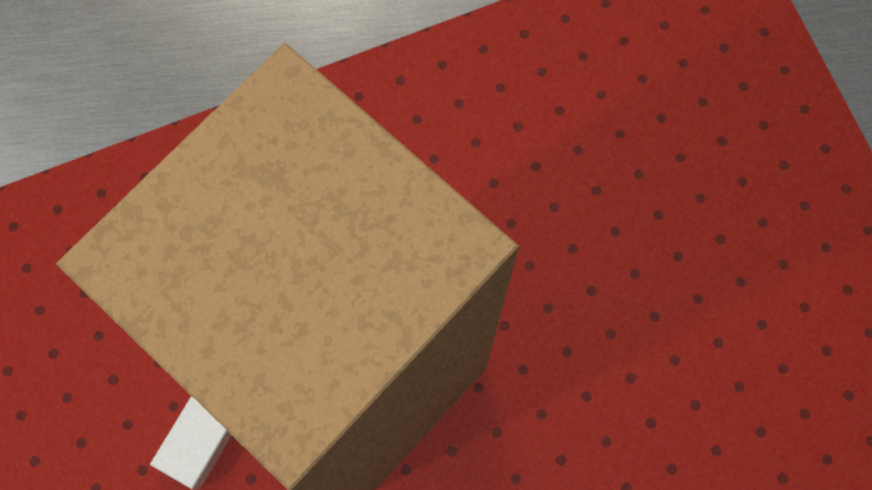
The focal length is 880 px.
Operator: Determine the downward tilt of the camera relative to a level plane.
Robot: About 74°
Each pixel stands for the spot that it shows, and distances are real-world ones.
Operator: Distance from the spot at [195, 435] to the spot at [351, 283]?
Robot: About 26.8 cm
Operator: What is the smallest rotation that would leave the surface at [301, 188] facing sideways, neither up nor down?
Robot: About 90°
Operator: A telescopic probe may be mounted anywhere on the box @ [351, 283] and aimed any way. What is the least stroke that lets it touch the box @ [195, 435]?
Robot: About 1.3 cm
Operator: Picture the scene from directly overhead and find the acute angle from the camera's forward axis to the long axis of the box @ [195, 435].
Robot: About 33°
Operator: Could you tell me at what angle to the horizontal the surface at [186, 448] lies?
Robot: About 0°
